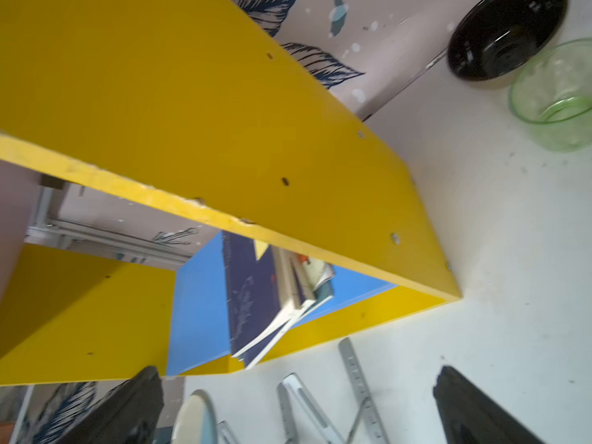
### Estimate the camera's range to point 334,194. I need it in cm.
around 20.5 centimeters

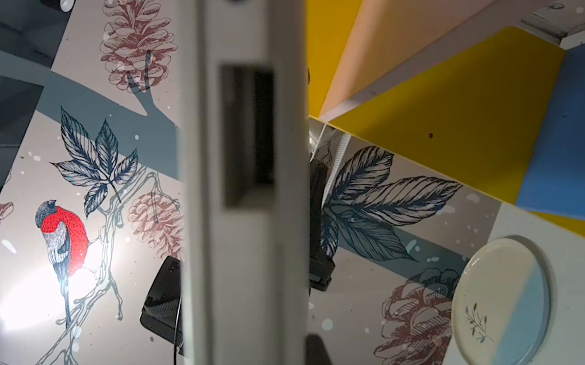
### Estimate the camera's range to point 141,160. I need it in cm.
around 76.9 centimeters

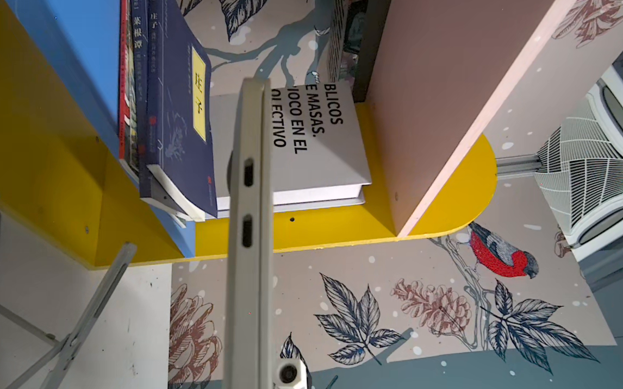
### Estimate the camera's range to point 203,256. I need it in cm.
around 44.4 centimeters

